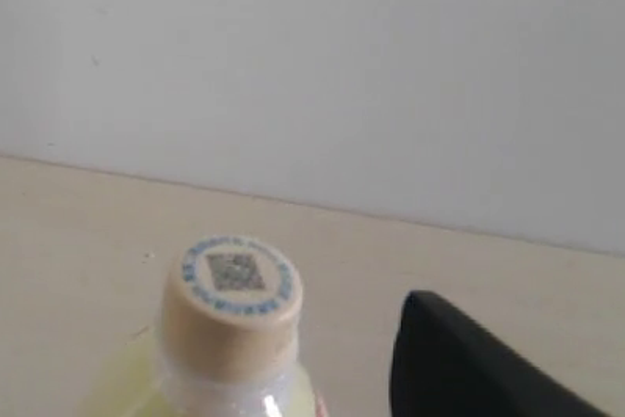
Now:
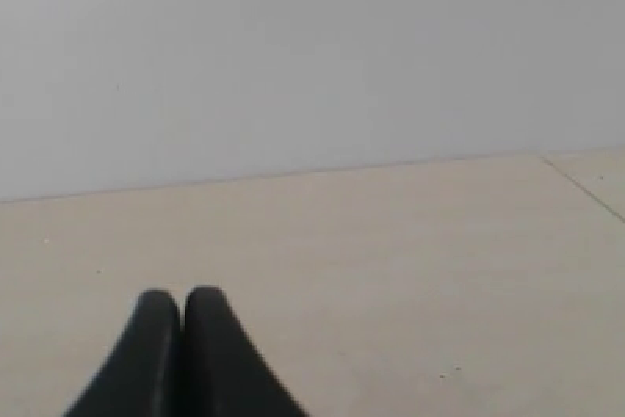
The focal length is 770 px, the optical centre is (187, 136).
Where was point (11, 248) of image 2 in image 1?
[106, 260]
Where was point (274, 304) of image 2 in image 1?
out of view
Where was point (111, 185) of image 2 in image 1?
[237, 190]
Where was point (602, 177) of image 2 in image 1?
out of view
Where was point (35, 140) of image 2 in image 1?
[160, 117]
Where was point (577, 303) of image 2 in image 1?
out of view
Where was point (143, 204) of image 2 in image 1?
[273, 230]
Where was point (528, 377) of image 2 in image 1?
out of view
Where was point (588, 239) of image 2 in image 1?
out of view
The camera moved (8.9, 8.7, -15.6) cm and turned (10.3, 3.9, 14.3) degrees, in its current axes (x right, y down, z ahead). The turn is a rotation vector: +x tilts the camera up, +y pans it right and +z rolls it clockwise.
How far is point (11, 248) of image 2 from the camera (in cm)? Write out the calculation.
In image 1: (106, 260)
Lens distortion: small
Without the rotation = (106, 260) rotated by (-10.3, -3.9, -14.3) degrees = (101, 432)
Disparity in y = 432 - 248 = 184 px
Pixels from centre = 432 - 136 = 296 px
Depth = (focal length * move down - pixels from centre * move ahead) / disparity = (770 * 8.7 - 296 * (-15.6)) / 184 = (6699 - (-4617.6)) / 184 = 11316.6 / 184 = 61.5 cm
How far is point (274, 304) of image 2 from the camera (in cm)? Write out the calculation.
In image 1: out of view, so can't triangulate
Depth by eye ≈ 51.9 cm
